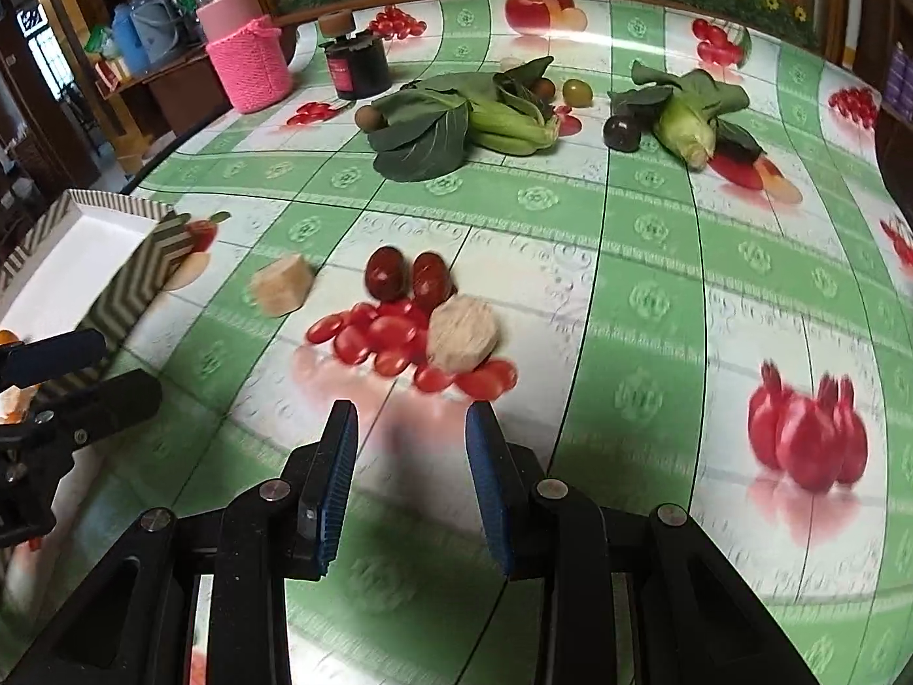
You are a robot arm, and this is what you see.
Q: I'm wondering whether the pale chunk at (465, 330) is less wide than 2.2 in. Reply YES or NO.
A: YES.
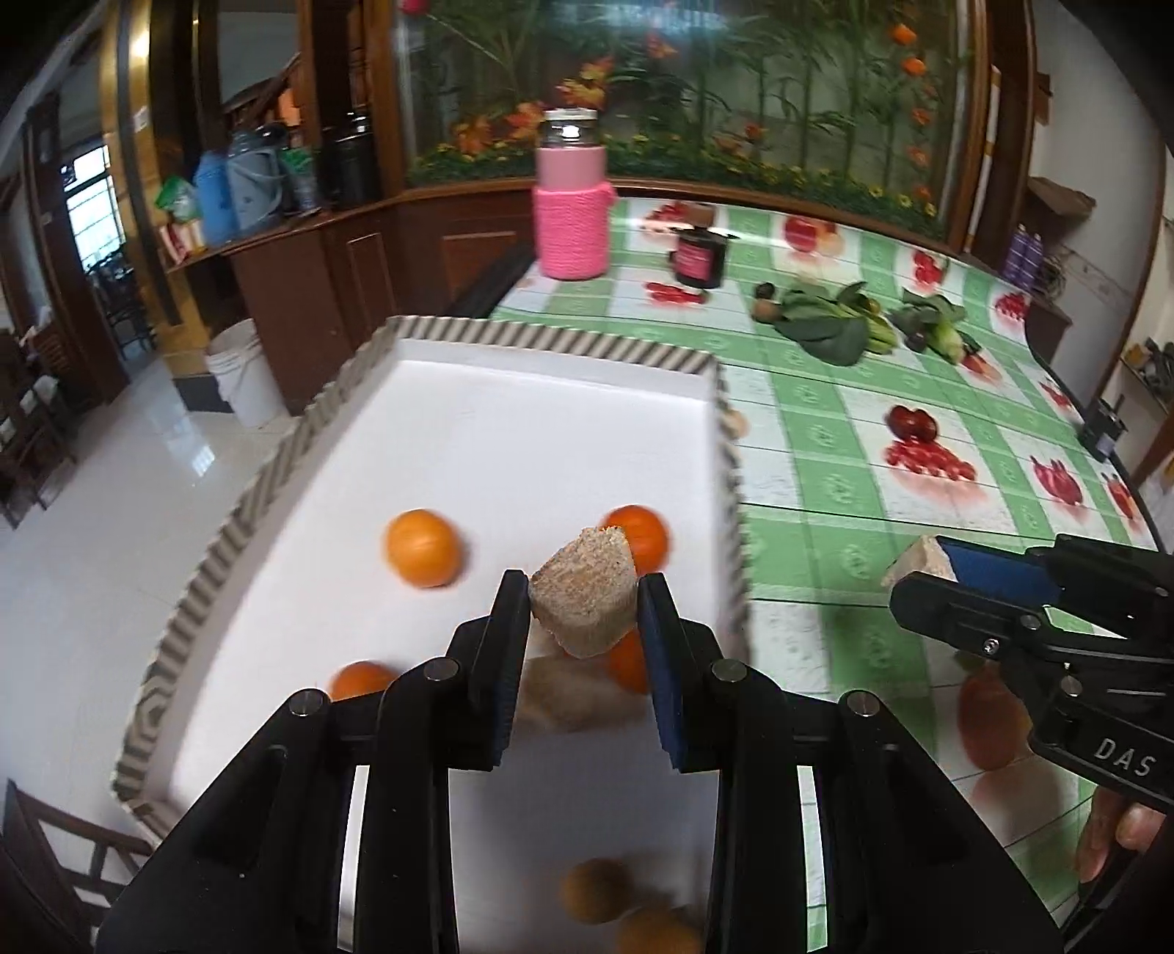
Q: I'm wondering whether the orange fruit at (422, 544) is less wide than 2.5 in. Reply YES or NO.
A: YES.
